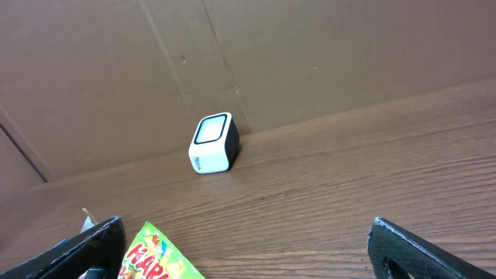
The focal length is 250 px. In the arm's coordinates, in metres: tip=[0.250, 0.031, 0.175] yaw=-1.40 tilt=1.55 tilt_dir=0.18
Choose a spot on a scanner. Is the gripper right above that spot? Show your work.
Scanner: at (214, 144)
Where the gripper would land: below the picture
Offset right in the picture ≈ -0.119 m
Offset up in the picture ≈ 0.392 m
Picture right, in the arm's axes = (cos(yaw), sin(yaw)) = (cos(-1.40), sin(-1.40)) = (0.170, -0.985)
Picture up, in the arm's axes = (-sin(yaw), cos(yaw)) = (0.985, 0.170)
Move = offset right × picture right + offset up × picture up = -0.119 × (0.170, -0.985) + 0.392 × (0.985, 0.170) = (0.366, 0.184) m
New position = tip + move = (0.250, 0.031) + (0.366, 0.184) = (0.616, 0.215) m
Length of the move = √(0.366² + 0.184²) = 0.410 m
Lined up (within 0.02 m)? 0.410 ≥ 0.02, so no
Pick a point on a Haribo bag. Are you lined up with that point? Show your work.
Haribo bag: at (159, 256)
Where the gripper would land: below the picture
Offset right in the picture ≈ -0.174 m
Offset up in the picture ≈ 0.153 m
Picture right, in the arm's axes = (cos(yaw), sin(yaw)) = (cos(-1.40), sin(-1.40)) = (0.170, -0.985)
Picture up, in the arm's axes = (-sin(yaw), cos(yaw)) = (0.985, 0.170)
Move = offset right × picture right + offset up × picture up = -0.174 × (0.170, -0.985) + 0.153 × (0.985, 0.170) = (0.121, 0.197) m
New position = tip + move = (0.250, 0.031) + (0.121, 0.197) = (0.371, 0.228) m
Length of the move = √(0.121² + 0.197²) = 0.231 m
Lined up (within 0.02 m)? 0.231 ≥ 0.02, so no
